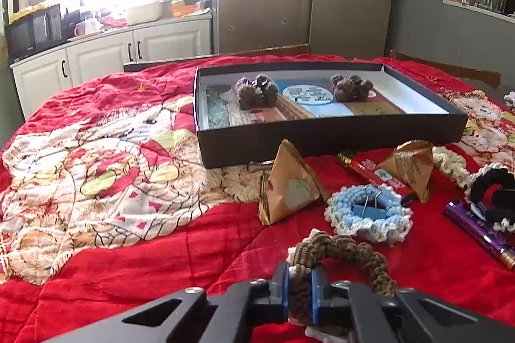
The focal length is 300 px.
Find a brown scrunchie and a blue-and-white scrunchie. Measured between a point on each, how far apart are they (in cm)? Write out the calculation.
Brown scrunchie: pixel (319, 247), depth ≈ 15.9 cm
Blue-and-white scrunchie: pixel (391, 229), depth ≈ 19.4 cm
Difference in the image plane ≈ 5.3 cm
Depth difference = 19.4 - 15.9 = 3.5 cm
Straight-line distance = √(difference in the image plane² + depth difference²) = √(5.3² + 3.5²) = 6.4 cm
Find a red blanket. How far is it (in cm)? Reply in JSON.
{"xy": [77, 282], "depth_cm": 15.2}
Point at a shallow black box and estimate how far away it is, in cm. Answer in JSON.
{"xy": [235, 145], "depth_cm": 25.5}
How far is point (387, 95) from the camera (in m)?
0.434
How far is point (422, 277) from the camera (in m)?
0.182
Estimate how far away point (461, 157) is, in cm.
28.4
